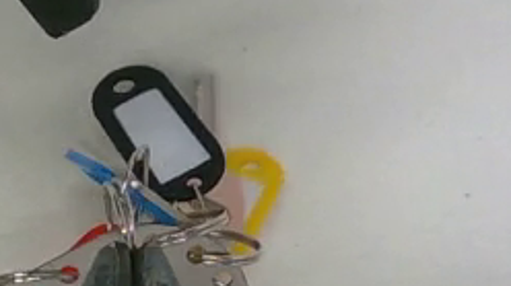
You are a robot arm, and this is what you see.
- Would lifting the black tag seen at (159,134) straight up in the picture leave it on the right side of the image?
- no
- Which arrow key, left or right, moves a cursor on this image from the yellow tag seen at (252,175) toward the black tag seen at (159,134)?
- left
